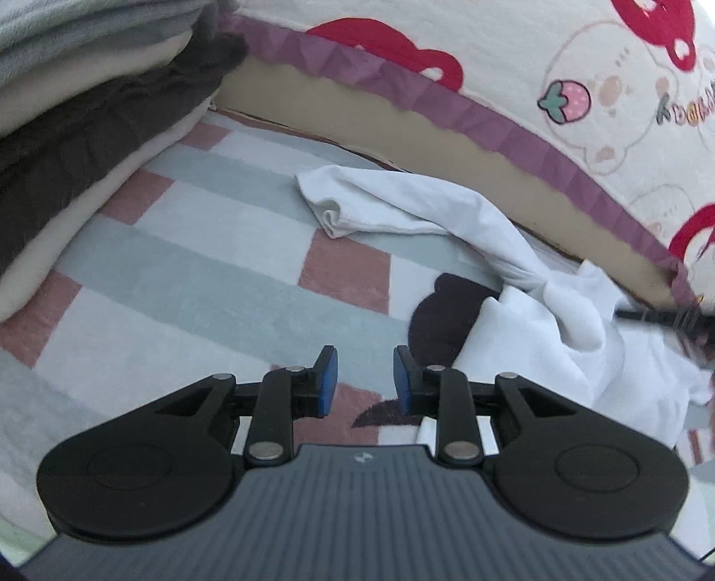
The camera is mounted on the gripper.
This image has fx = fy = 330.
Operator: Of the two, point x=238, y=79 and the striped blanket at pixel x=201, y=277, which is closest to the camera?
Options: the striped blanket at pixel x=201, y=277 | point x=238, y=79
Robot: the striped blanket at pixel x=201, y=277
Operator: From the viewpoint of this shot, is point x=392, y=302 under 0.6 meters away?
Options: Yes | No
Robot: Yes
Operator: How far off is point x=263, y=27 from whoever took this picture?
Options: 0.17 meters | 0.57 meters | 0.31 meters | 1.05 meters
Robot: 0.31 meters
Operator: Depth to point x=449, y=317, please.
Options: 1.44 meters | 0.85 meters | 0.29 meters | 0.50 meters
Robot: 0.29 meters
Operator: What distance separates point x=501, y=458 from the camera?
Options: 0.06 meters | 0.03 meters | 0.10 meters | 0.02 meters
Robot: 0.06 meters
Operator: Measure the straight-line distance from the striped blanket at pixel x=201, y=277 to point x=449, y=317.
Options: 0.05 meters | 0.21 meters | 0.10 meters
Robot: 0.21 meters
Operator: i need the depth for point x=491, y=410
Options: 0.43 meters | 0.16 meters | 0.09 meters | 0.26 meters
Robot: 0.09 meters
